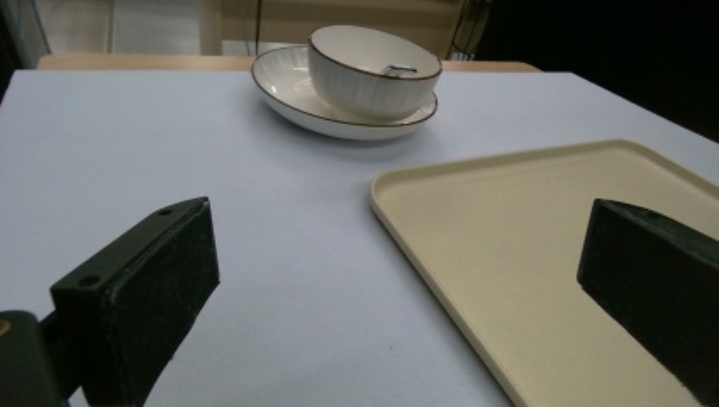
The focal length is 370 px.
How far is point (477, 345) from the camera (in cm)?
18.3
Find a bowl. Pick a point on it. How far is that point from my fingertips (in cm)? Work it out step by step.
Where the fingertips would meet: at (392, 210), depth ≈ 11.2 cm
Bowl: at (382, 87), depth ≈ 27.6 cm
Ahead = object depth − fingertip depth = 27.6 − 11.2 = 16.4 cm
Right of the fingertips ≈ 0.7 cm
Down from the fingertips ≈ -8.9 cm
Distance = √(ahead² + right² + down²) = √(16.4² + 0.7² + (-8.9)²) = 18.7 cm
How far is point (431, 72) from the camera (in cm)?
32.6
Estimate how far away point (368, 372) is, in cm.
17.3
